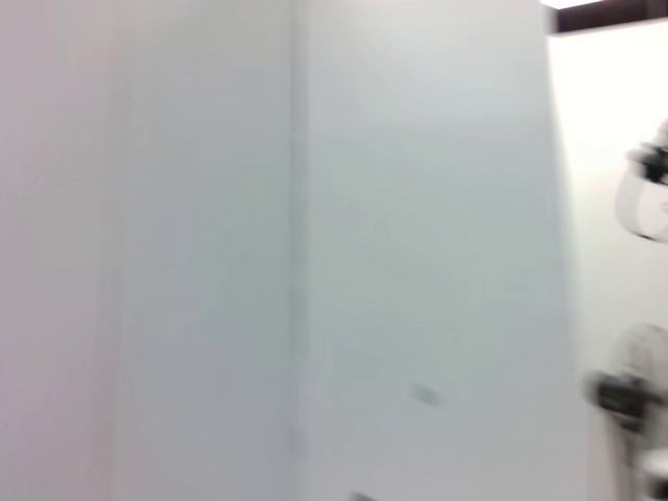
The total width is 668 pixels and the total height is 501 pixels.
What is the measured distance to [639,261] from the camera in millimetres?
2155

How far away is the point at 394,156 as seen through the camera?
3.139ft

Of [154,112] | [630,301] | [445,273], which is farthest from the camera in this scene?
[630,301]

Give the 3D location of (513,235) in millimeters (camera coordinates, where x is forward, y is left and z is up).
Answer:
(877, -256, 25)

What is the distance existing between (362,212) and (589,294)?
150.4 centimetres

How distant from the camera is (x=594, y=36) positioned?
229.1 cm

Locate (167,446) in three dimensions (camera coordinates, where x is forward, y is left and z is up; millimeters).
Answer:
(755, 188, -228)

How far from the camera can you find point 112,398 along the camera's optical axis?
0.68 m

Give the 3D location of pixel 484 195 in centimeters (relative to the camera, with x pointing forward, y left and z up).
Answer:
(90.1, -22.3, 8.1)

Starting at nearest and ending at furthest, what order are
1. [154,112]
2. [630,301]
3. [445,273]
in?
[154,112]
[445,273]
[630,301]

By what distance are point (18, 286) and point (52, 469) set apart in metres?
0.18

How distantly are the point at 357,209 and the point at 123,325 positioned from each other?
403 mm

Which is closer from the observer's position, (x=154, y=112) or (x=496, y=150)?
(x=154, y=112)

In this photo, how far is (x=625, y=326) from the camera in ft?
7.03

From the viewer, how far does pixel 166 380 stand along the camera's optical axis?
75.9cm

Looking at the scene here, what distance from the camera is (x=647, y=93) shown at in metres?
2.18

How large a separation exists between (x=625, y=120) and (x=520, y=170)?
5.073 ft

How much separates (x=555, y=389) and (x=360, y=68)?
55.5 centimetres

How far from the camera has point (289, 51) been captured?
1.06 meters

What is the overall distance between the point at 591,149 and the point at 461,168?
1.51 m

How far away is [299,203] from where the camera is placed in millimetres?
994

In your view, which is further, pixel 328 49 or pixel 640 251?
pixel 640 251

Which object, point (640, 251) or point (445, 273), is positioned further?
point (640, 251)
